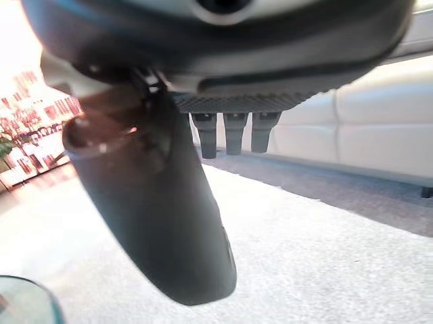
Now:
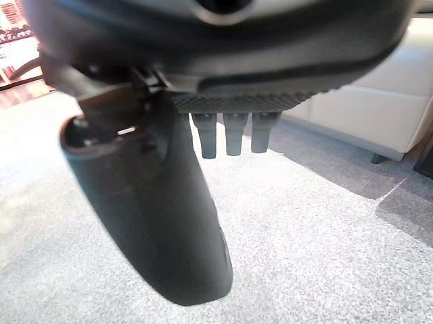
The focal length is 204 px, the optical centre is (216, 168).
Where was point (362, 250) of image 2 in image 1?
out of view
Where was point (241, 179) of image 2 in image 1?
[282, 233]
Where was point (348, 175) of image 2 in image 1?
[402, 215]
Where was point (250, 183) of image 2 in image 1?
[293, 236]
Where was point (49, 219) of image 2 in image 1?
[86, 301]
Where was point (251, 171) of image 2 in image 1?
[290, 222]
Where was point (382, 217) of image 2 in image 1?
out of view
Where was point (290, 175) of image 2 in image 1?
[335, 222]
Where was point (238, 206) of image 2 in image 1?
[287, 266]
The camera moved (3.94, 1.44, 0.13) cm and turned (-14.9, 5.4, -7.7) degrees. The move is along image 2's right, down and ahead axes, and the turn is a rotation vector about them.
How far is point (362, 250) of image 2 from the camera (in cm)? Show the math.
Same point in image 1: out of view, so can't triangulate
Depth: about 42.9 cm
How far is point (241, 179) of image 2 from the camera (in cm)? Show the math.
Same point in image 1: (282, 233)
Lens distortion: small
Corrected for the turn = (282, 233) rotated by (14.9, -5.4, 7.7) degrees = (253, 183)
Disparity in x = 253 - 241 = 12 px
Pixels from centre = 253 - 216 = 37 px
Depth = (focal length * move right - pixels from centre * move ahead) / disparity = (204 * 3.94 - 37 * 0.13) / 12 = (803.76 - 4.81) / 12 = 798.95 / 12 = 66.6 cm
